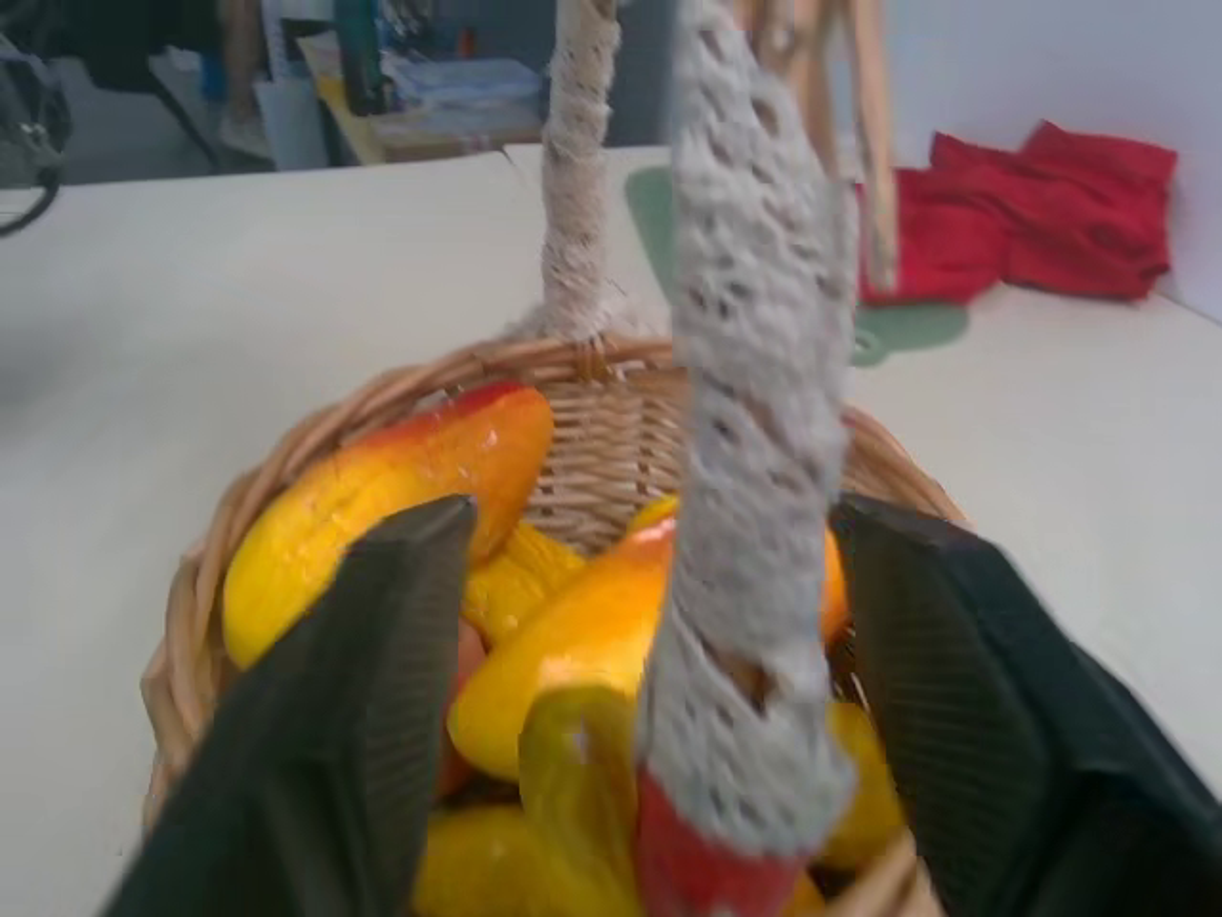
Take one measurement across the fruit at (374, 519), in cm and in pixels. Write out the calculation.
Actual span ≈ 10.0 cm
Opposite edges: (223, 588), (549, 442)
Apparent span = √((549 - 223)² + (588 - 442)²) = 357 px
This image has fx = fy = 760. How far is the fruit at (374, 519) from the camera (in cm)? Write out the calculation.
Depth = focal length · actual span / apparent span = 760 · 10.0 / 357 = 21.3 cm
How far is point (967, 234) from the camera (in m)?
0.554
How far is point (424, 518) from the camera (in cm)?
9.0
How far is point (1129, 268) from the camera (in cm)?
53.6
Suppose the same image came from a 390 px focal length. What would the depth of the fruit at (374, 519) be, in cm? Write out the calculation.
Depth = focal length · actual span / apparent span = 390 · 10.0 / 357 = 10.9 cm
